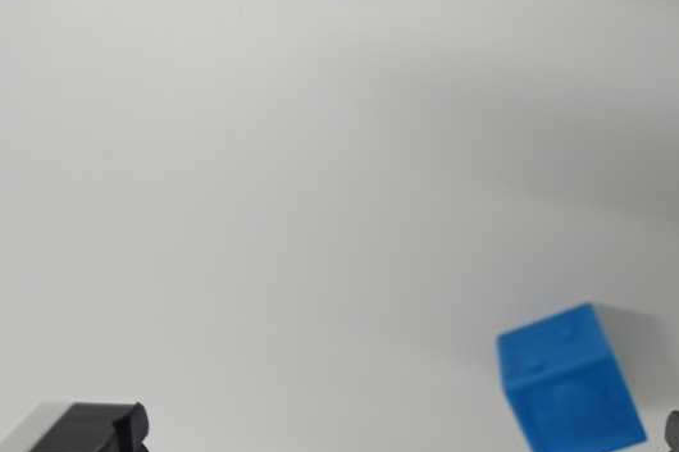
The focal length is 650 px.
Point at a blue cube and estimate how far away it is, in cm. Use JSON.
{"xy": [565, 387], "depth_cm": 30.9}
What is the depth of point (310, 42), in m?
0.304
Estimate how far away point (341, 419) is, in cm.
37.9
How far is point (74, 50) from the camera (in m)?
0.309
